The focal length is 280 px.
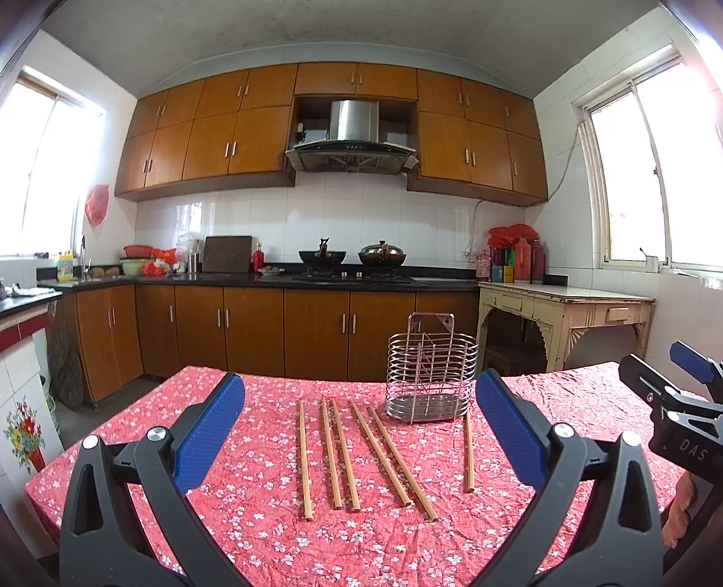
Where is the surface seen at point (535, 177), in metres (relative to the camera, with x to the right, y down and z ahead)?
(1.338, -0.887, 1.694)

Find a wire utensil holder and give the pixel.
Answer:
(432,368)

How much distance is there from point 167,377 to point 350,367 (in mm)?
1266

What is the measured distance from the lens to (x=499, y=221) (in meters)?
2.07

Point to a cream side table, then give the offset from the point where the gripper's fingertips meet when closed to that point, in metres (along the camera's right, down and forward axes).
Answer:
(565, 307), offset (0.703, 0.014, 0.639)

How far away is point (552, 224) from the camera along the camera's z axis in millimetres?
1706

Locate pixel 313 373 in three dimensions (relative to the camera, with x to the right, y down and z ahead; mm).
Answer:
(-272, 460, 1543)

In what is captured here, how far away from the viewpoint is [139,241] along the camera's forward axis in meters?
1.91

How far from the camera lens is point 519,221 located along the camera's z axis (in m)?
2.08

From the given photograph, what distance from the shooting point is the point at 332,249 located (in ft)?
6.61

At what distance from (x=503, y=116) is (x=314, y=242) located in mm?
1796

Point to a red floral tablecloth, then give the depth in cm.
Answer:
[253, 519], 18.3 cm

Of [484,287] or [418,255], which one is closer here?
[484,287]

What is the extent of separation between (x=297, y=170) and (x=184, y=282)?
3.787 feet

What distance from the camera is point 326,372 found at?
5.072 feet

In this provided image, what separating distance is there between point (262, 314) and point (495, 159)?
1.86 metres

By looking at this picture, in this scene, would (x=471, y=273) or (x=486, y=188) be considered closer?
(x=486, y=188)

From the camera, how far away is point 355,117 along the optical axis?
64.41 inches

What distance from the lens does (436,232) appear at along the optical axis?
204.8 cm

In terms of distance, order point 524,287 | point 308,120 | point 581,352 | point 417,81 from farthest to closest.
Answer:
1. point 308,120
2. point 417,81
3. point 581,352
4. point 524,287
